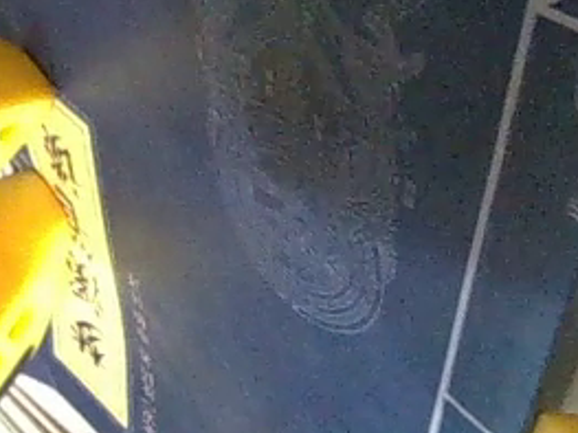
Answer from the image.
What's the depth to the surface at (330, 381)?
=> About 117 millimeters.
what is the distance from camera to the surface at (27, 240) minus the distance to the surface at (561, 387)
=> About 76 millimeters.
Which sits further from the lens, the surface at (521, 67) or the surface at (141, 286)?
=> The surface at (141, 286).
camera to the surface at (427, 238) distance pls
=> About 87 millimeters.
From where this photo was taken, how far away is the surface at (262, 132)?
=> About 99 millimeters.
